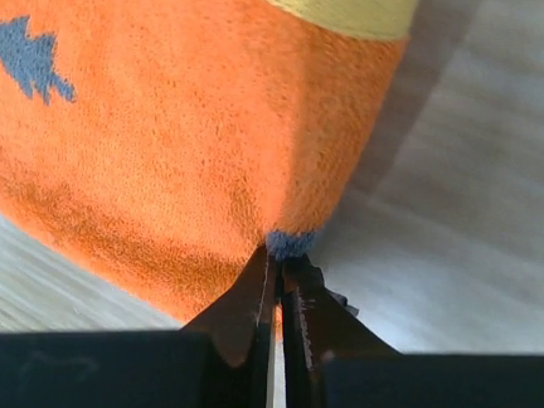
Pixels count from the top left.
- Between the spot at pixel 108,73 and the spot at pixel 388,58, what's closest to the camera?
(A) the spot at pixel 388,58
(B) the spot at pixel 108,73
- (A) the spot at pixel 388,58
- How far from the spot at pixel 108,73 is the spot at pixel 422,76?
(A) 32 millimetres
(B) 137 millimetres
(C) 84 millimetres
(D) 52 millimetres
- (C) 84 millimetres
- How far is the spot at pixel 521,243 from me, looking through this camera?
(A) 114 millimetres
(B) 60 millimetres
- (A) 114 millimetres
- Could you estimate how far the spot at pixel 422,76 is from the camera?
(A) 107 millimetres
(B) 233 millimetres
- (A) 107 millimetres
